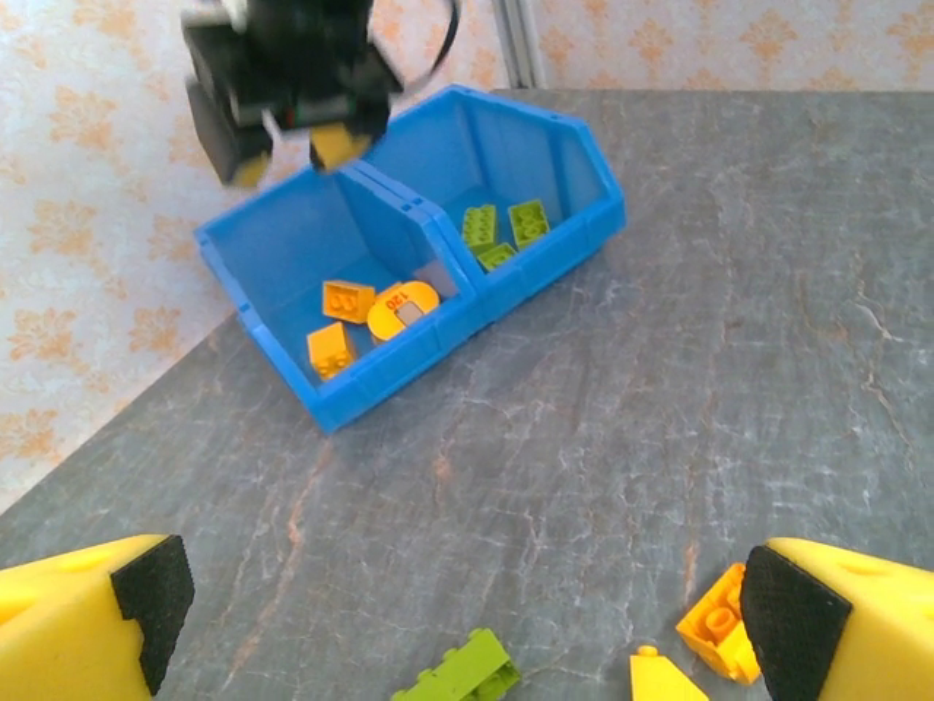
In standard image pixel coordinates, would the check x(the orange lego @ (332, 351)) < x(the green lego @ (477, 671)) pass?
[A] yes
[B] no
Answer:
[A] yes
If the green lego @ (477, 671) and the orange lego @ (332, 351) traded places, would the green lego @ (477, 671) then be on the left or right of the orange lego @ (332, 351) in the photo?
[A] right
[B] left
Answer:
[B] left
